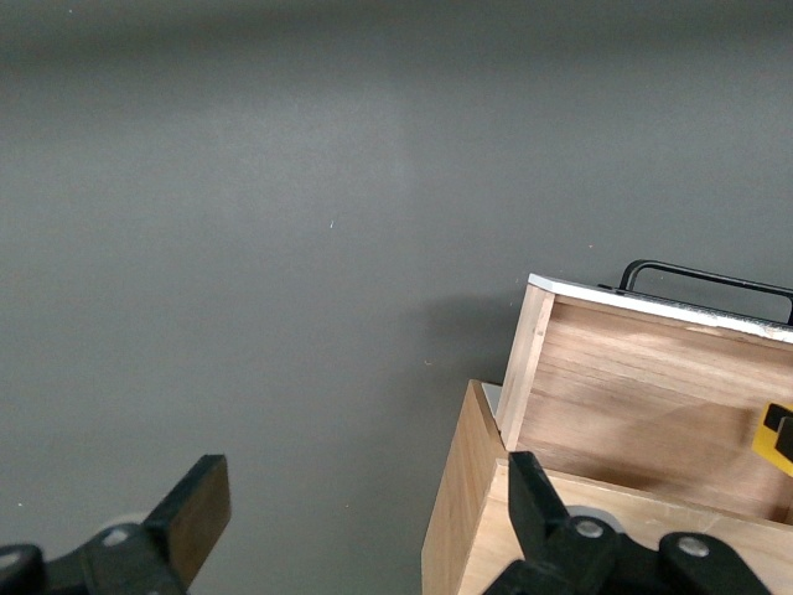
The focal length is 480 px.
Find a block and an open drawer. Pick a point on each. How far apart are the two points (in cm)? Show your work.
Block: at (770, 435), depth ≈ 42.7 cm
Open drawer: at (644, 386), depth ≈ 45.9 cm
Difference across the image ≈ 10.4 cm
Depth difference = 45.9 − 42.7 = 3.2 cm
Total distance = √(difference across the image² + depth difference²) = √(10.4² + 3.2²) = 10.9 cm
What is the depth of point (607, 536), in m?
0.102
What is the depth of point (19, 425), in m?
0.632
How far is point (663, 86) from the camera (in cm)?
52.8
